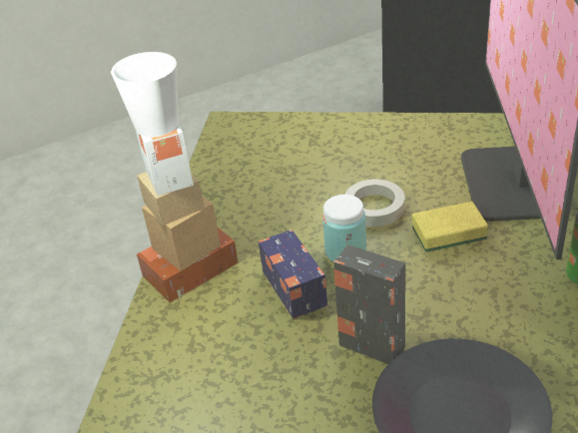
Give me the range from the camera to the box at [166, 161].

The estimated depth of the box at [166, 161] from the camera is 1.18 m.

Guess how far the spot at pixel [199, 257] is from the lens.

From where the picture was taken, the spot at pixel [199, 257] is about 1.31 m away.

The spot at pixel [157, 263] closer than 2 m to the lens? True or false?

true

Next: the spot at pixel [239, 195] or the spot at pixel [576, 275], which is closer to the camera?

Comparing how far the spot at pixel [239, 195] and the spot at pixel [576, 275] are from the camera, the nearer is the spot at pixel [576, 275].

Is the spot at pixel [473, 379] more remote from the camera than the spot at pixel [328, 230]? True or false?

false

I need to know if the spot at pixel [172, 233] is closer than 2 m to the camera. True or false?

true

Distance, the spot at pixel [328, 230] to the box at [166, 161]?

Measured in 3D, the distance from the spot at pixel [328, 230] to the box at [166, 161] is 0.30 m.

